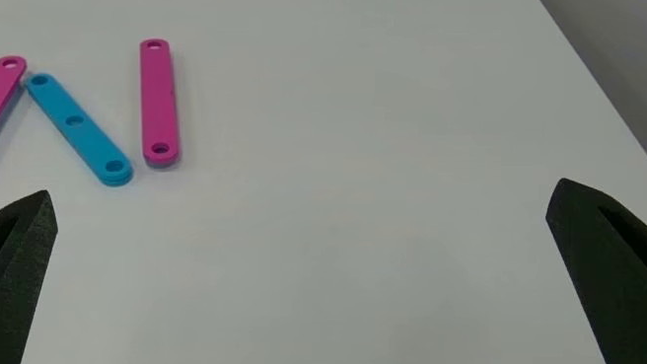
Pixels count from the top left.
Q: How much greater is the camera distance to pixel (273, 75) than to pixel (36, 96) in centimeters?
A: Approximately 5.6 cm
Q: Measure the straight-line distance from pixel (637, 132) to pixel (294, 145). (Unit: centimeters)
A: Approximately 29.8 cm
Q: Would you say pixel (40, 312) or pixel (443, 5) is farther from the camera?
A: Pixel (443, 5)
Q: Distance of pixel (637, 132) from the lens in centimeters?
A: Approximately 52.2 cm
